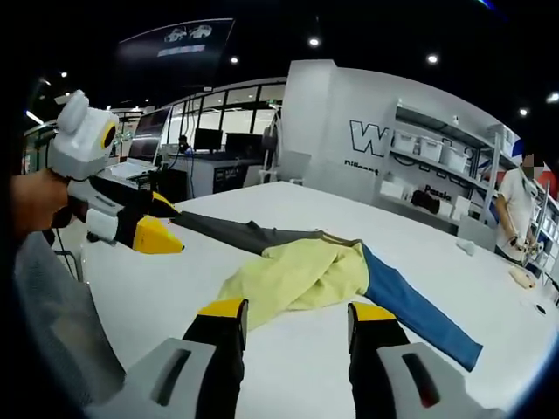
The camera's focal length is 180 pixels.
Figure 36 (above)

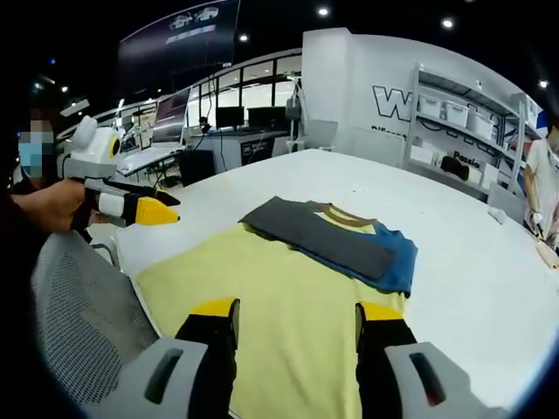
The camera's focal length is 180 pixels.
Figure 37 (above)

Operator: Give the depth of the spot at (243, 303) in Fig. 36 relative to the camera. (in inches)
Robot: 3.8
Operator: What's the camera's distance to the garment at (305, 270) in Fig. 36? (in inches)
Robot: 12.4
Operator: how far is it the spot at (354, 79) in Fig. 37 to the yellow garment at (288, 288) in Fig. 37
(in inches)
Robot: 113.4
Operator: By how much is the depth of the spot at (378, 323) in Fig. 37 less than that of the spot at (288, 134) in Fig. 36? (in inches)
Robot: 96.8
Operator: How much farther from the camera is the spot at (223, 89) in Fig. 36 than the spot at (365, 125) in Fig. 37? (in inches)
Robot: 50.7
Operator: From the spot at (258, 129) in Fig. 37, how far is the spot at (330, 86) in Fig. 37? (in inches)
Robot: 47.4
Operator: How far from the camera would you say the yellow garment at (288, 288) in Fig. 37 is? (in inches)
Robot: 9.5
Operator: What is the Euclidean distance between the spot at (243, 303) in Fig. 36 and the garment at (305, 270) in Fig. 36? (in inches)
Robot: 9.0
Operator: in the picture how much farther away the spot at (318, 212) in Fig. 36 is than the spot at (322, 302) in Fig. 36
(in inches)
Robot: 18.1
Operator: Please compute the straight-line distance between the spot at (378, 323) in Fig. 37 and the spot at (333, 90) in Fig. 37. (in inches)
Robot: 106.0
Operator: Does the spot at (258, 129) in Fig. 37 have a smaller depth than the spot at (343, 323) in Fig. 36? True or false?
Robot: False
